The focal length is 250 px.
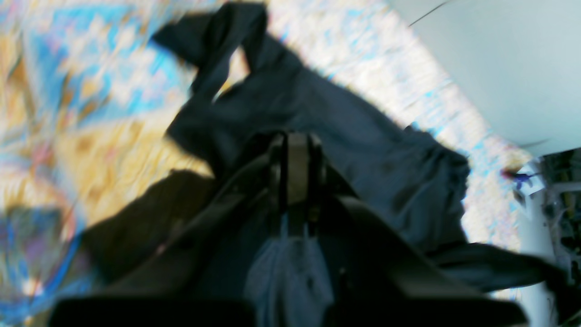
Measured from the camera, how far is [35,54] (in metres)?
0.161

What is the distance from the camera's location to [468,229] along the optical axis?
51.2cm

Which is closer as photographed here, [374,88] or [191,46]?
[191,46]

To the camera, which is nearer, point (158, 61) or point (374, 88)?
point (158, 61)

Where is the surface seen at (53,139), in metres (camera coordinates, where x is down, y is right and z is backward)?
(-0.017, -0.157, -0.157)

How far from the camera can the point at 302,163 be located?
96 mm

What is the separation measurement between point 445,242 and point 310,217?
390mm

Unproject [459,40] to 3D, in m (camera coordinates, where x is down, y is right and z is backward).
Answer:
(-0.254, 0.330, -0.493)

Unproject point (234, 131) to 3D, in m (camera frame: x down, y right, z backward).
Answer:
(-0.030, -0.052, -0.210)

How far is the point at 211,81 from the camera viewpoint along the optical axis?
0.722ft

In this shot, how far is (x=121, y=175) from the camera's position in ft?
0.573

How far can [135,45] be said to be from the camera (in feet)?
0.646

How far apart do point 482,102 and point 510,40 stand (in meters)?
0.190

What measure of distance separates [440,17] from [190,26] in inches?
18.33

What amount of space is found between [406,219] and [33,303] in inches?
15.02

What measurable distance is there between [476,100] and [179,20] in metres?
0.704

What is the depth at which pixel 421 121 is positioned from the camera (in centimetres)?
46.5

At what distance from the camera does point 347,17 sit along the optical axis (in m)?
0.377

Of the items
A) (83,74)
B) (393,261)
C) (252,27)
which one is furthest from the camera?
(252,27)

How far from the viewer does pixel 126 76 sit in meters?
0.189

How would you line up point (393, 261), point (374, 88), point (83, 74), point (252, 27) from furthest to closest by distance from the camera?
point (374, 88) → point (252, 27) → point (83, 74) → point (393, 261)

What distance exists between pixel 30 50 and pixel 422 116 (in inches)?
20.55
